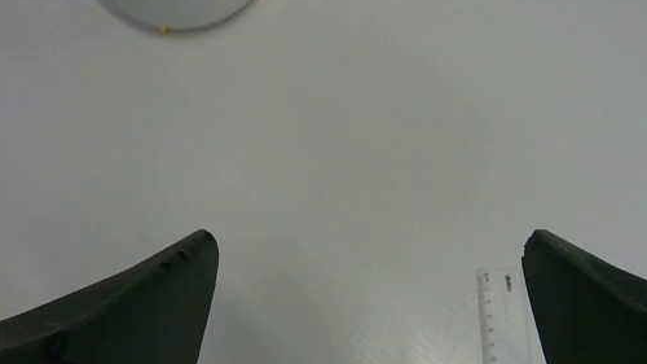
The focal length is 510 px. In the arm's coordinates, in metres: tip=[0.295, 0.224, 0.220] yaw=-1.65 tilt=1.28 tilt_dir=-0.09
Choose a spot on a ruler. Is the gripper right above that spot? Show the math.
Ruler: pixel (504, 298)
Spot straight below the gripper: (361, 334)
Gap right in the picture ≈ 0.104 m
Gap up in the picture ≈ 0.025 m
Picture right, in the arm's axes = (cos(yaw), sin(yaw)) = (cos(-1.65), sin(-1.65)) = (-0.079, -0.997)
Picture up, in the arm's axes = (-sin(yaw), cos(yaw)) = (0.997, -0.079)
Move = gap right * picture right + gap up * picture up = 0.104 * (-0.079, -0.997) + 0.025 * (0.997, -0.079) = (0.017, -0.106) m
Target = tip + move = (0.295, 0.224) + (0.017, -0.106) = (0.312, 0.118) m
Length of the move = sqrt(0.017^2 + (-0.106)^2) = 0.107 m
Lined up (within 0.02 m)? 0.107 >= 0.02, so no
